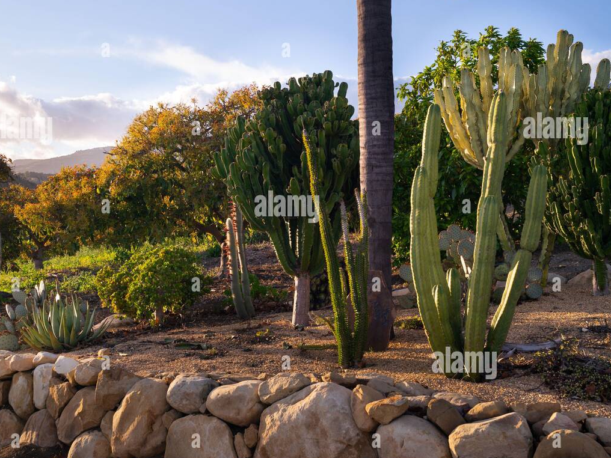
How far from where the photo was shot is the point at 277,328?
21.7 ft

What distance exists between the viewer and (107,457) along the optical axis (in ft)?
13.8

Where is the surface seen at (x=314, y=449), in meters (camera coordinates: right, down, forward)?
(0.06, 1.50, 3.67)

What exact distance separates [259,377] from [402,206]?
4.85 meters

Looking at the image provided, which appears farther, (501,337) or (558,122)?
(558,122)

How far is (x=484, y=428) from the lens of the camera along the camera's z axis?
3345 millimetres

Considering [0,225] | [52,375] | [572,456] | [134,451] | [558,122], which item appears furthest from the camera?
[0,225]

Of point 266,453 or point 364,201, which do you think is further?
point 364,201

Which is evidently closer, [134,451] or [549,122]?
[134,451]

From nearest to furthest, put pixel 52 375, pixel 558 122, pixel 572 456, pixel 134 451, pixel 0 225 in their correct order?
pixel 572 456 < pixel 134 451 < pixel 52 375 < pixel 558 122 < pixel 0 225

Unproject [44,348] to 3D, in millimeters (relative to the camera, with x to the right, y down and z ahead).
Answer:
(-3130, 1429, 6380)

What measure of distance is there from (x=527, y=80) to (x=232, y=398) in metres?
5.96

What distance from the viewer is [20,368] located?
506 cm

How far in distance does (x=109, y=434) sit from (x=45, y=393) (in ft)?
3.19

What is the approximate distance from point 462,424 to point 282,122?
452 cm

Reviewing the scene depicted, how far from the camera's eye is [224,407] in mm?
3971

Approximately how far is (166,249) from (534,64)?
28.1 feet

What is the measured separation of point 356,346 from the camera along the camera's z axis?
196 inches

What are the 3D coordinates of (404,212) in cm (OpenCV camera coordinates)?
(154, -26, 854)

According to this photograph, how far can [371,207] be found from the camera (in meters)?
5.53

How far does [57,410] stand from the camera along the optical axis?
15.4 ft

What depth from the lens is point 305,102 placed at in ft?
24.1

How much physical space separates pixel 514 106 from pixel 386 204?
2.23 m
